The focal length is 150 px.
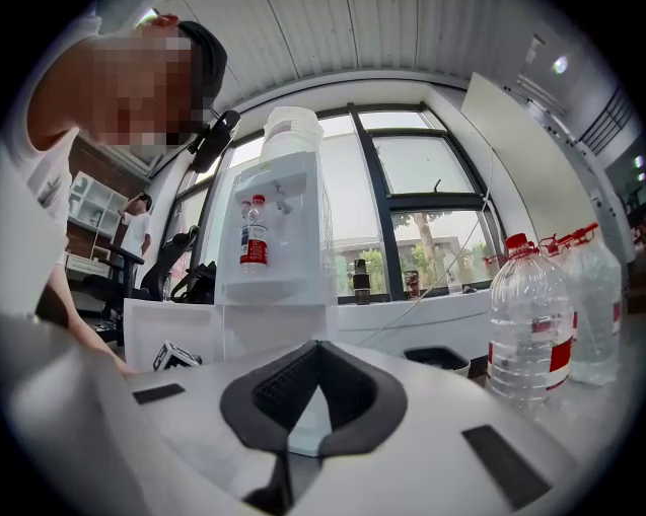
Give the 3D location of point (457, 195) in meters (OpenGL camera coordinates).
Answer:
(0.983, 0.466, -0.871)

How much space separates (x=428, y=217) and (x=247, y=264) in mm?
1129

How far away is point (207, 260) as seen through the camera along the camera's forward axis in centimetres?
123.6

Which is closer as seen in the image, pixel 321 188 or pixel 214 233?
pixel 321 188

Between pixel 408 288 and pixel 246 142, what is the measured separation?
94.76 inches

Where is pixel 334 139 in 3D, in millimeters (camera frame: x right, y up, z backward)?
(109, 1173, -1310)

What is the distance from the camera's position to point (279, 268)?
1.126 feet

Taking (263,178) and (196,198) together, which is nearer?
(263,178)

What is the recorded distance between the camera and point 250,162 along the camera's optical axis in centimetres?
147.4

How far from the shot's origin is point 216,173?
1.462 meters

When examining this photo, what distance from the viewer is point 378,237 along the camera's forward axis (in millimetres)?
957

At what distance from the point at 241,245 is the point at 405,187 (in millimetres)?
1131

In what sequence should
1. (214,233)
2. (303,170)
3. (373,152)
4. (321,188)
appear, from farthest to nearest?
(214,233) > (373,152) > (321,188) > (303,170)

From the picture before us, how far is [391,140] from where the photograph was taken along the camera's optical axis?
1.129 metres

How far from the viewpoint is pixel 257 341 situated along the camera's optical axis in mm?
341

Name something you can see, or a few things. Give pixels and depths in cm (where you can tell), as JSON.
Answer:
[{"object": "window", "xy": [403, 242]}, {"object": "small red-labelled bottle", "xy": [255, 233], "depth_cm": 32.5}]

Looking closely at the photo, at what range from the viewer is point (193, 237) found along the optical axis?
3.261 ft

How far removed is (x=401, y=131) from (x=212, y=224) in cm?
202.8
